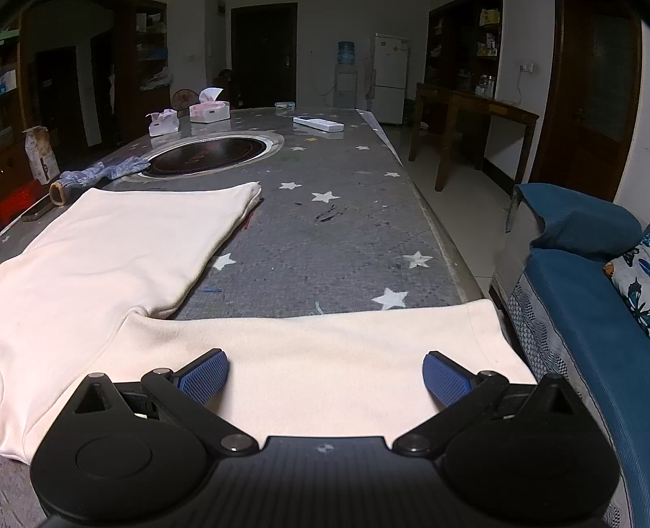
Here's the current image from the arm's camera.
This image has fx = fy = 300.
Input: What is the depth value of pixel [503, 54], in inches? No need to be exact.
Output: 72 in.
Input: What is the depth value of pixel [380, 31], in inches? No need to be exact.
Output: 134 in.
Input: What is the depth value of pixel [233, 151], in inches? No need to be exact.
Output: 20 in.
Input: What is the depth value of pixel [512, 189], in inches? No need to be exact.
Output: 85 in.
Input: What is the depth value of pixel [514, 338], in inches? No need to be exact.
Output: 38 in.
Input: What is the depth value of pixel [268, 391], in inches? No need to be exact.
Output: 5 in.
